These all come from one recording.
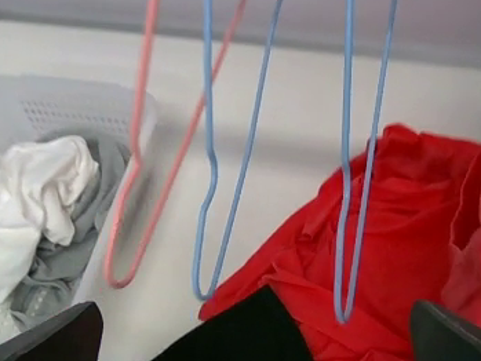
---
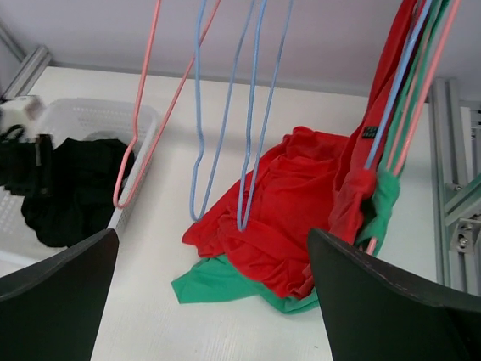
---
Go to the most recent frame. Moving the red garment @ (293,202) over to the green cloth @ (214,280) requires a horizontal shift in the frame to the left.
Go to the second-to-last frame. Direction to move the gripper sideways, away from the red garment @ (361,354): left.
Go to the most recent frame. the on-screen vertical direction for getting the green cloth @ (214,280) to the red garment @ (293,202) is up
